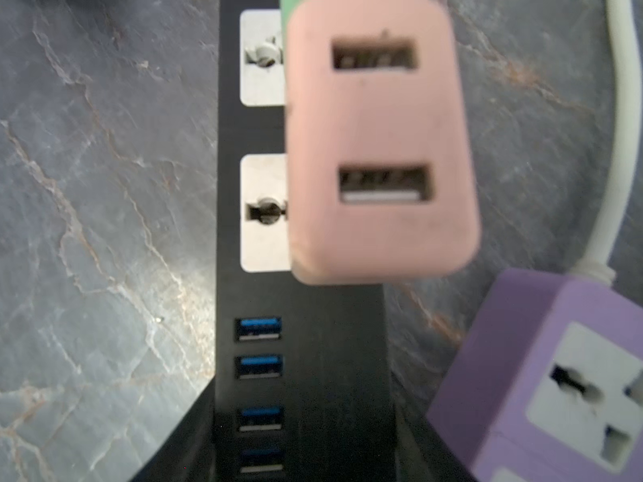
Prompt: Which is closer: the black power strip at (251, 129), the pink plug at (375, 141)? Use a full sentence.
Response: Out of the black power strip at (251, 129) and the pink plug at (375, 141), closest to the camera is the pink plug.

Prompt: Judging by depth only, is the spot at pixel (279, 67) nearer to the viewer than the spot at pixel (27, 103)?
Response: Yes

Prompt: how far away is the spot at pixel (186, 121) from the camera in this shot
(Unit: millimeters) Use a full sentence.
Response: From the look of it, the spot at pixel (186, 121) is 121 mm from the camera.

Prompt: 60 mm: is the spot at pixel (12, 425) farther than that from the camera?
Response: Yes

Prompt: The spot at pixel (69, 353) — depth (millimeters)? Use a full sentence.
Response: The camera is separated from the spot at pixel (69, 353) by 116 mm.

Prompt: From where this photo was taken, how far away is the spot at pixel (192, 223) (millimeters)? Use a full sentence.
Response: The z-distance from the camera to the spot at pixel (192, 223) is 120 mm.

